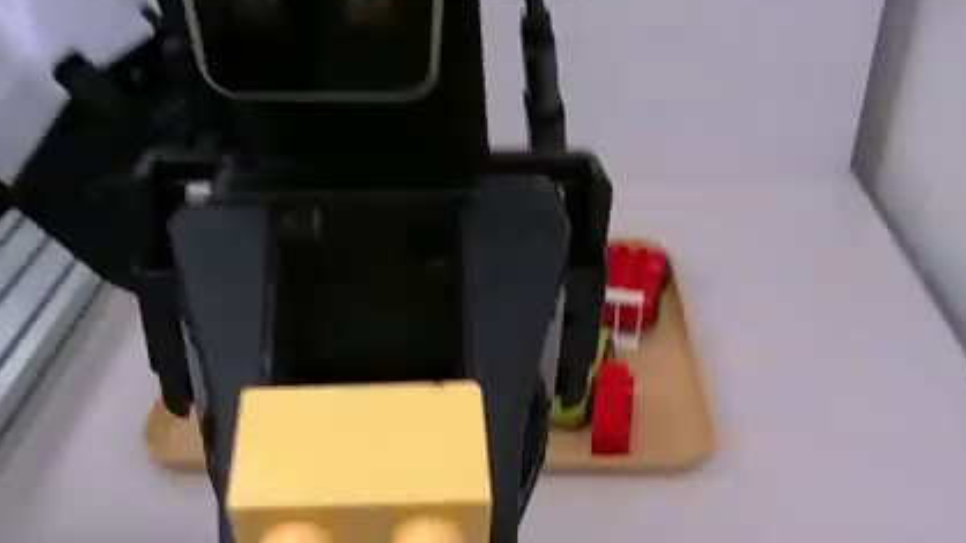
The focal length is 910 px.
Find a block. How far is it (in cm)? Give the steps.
Pixel: (361, 493)
Opposite edges: (232, 520), (491, 508)
Span in the image = sqrt((491 - 232)^2 + (520 - 508)^2) = 259 px
Real span: about 3.1 cm
Distance = focal length * real span / span in the image = 910 * 3.1 / 259 = 10.9 cm
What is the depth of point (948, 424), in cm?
58.9
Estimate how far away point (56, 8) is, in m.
0.271
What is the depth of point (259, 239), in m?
0.164
